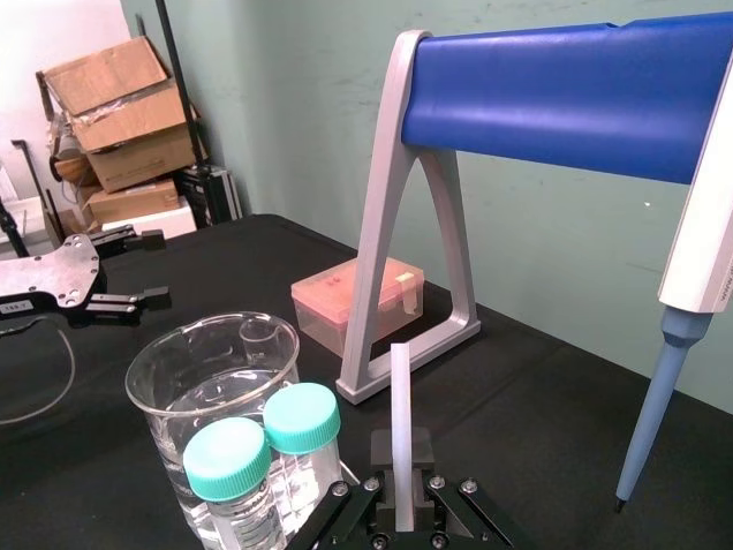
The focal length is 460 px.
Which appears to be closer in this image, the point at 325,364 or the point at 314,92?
the point at 325,364

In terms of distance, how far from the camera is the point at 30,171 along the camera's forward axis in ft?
7.197

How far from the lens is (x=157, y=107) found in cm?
163.8

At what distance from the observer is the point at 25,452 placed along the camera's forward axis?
1.190 feet

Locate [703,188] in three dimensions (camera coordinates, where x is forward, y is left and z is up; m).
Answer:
(0.162, -0.122, 0.031)

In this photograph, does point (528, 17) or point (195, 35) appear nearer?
point (528, 17)

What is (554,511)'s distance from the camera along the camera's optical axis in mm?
277

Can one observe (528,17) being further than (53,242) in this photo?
No

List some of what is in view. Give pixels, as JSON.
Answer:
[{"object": "stirring rod", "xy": [401, 414]}]

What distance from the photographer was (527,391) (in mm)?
375

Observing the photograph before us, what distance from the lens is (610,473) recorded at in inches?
11.71

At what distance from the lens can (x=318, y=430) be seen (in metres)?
0.195

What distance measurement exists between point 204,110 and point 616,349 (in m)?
1.645

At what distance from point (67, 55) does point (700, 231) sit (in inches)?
106.61

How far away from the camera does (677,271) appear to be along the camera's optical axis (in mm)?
171

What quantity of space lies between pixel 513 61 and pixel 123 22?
8.574ft

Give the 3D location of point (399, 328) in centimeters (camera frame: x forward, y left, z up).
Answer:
(47.5, -3.4, -5.6)

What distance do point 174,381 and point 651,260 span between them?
1.968ft
